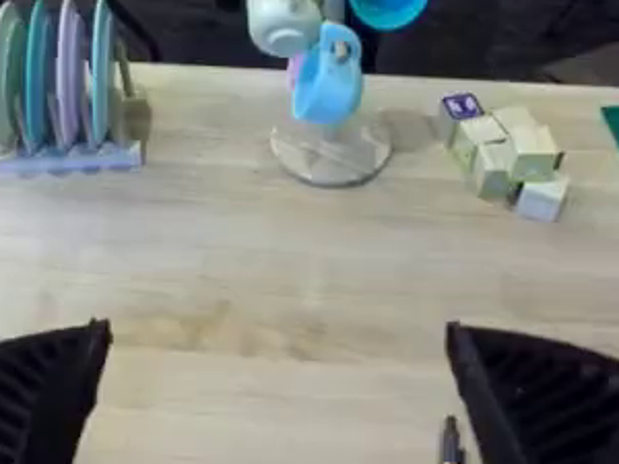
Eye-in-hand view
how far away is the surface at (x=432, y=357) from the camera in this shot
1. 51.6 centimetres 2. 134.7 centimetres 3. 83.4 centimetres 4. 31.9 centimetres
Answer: 1
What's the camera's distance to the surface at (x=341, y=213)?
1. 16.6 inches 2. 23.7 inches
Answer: 2
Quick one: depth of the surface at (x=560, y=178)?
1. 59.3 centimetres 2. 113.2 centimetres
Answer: 1
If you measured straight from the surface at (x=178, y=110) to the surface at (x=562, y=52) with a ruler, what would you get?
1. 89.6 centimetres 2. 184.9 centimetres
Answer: 2
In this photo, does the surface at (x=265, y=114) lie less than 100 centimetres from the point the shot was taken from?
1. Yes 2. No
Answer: 1
